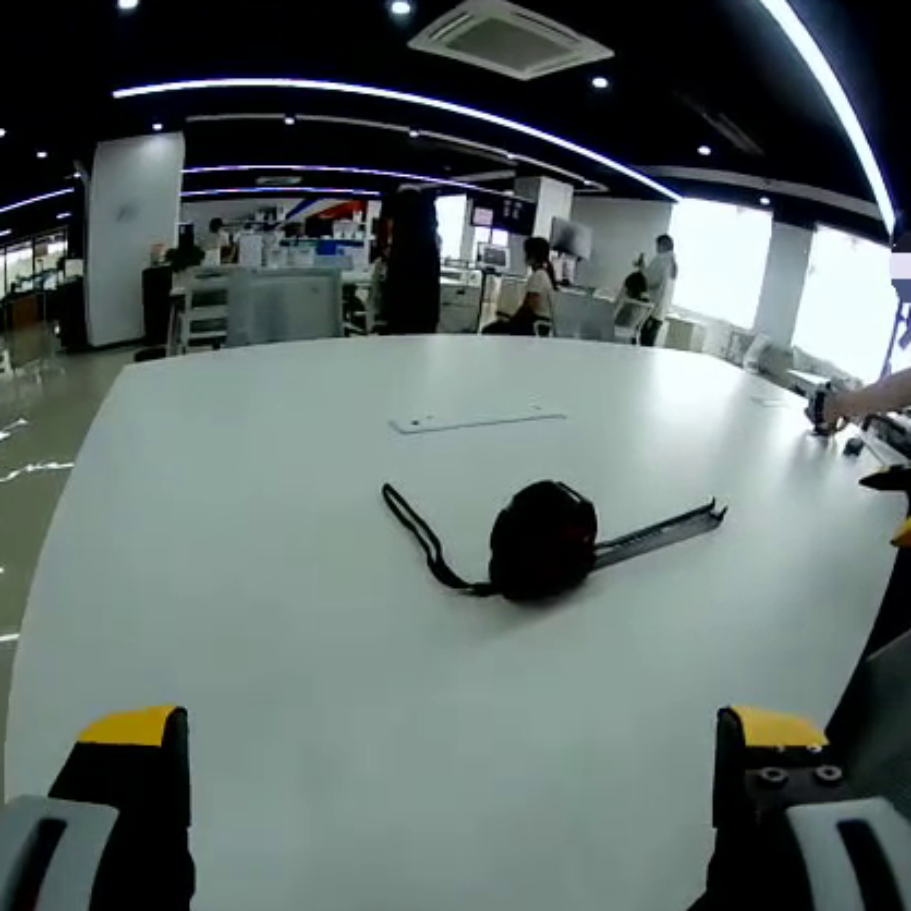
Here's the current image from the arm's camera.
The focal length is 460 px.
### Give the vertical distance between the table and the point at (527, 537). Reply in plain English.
It's 6 centimetres up.

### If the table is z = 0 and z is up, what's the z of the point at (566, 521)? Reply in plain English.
Its height is 7 centimetres.

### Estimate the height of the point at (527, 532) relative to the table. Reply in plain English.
Its height is 6 centimetres.

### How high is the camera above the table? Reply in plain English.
The camera is at 24 centimetres.

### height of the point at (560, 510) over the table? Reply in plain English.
Its height is 8 centimetres.

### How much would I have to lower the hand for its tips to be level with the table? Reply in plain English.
The tips are 13 centimetres up.

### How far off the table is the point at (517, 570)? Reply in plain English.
It's 3 centimetres up.

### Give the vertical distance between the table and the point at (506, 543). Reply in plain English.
It's 5 centimetres up.

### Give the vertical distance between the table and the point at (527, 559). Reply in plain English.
Its height is 4 centimetres.

